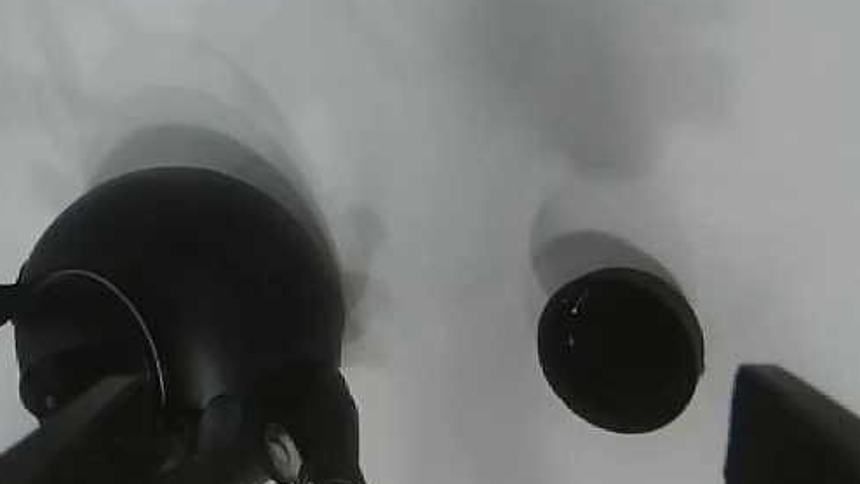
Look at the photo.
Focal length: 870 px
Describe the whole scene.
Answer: A black, rounded kettle sits on the left and a dark, round cup sits on the right, both on a pale, glossy surface. Blurry reflections and shadows show on the surface, and dark gripper fingers poke in at the lower left and lower right.
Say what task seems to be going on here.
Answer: The gripper seems to be handling a kettle and a cup, perhaps to pour a drink.
Any idea how wide the cup at 622,349 is in cm? Return JSON.
Answer: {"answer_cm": 5.7}
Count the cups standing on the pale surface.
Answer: There is one cup.
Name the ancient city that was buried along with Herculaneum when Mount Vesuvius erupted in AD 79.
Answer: Pompeii
Say the depth of the cup at 622,349. (Unit: cm) Return JSON.
Answer: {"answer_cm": 31.2}
